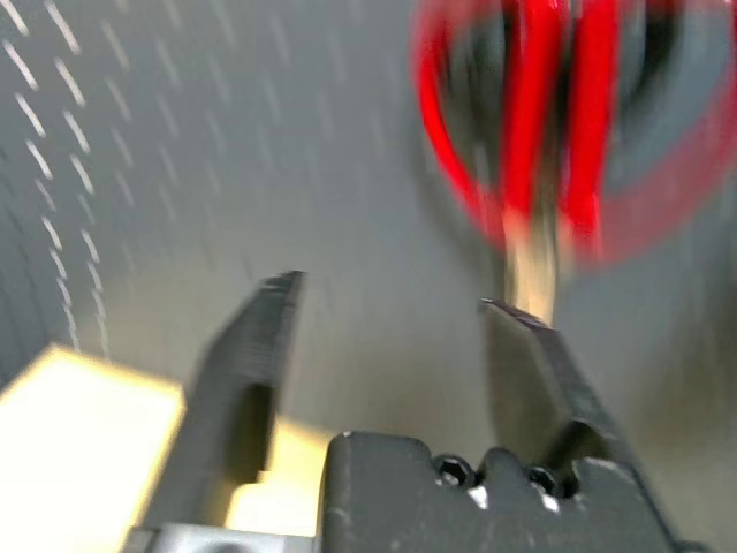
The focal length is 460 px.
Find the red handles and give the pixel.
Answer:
(524, 127)

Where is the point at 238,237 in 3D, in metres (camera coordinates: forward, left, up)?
(0.241, 0.067, 0.023)

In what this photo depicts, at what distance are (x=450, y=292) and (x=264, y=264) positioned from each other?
0.336 feet

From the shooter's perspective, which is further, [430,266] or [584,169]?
[430,266]

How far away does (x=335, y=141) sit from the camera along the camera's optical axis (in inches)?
7.87

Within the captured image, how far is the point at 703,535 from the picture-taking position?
1.099 ft

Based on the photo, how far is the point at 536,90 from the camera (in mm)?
148

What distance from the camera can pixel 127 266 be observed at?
26.6cm

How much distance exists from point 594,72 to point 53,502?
35.3 centimetres

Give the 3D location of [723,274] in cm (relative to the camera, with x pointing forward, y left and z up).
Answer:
(21.4, -17.1, 0.3)

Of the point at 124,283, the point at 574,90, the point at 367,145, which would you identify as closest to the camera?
the point at 574,90

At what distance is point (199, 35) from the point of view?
0.591 feet

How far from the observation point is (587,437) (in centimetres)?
9.0

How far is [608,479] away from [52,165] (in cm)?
26.8

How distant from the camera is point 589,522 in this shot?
0.065 m

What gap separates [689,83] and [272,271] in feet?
0.668

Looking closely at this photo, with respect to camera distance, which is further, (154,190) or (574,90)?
(154,190)

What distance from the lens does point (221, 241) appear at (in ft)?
0.801
